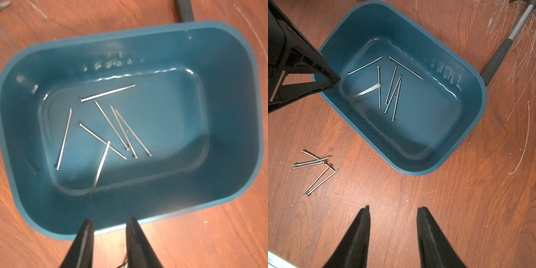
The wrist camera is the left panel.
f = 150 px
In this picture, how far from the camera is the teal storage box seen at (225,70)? About 16.8 centimetres.
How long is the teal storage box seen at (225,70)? About 24.1 centimetres.
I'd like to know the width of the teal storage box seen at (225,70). About 16.5 centimetres.
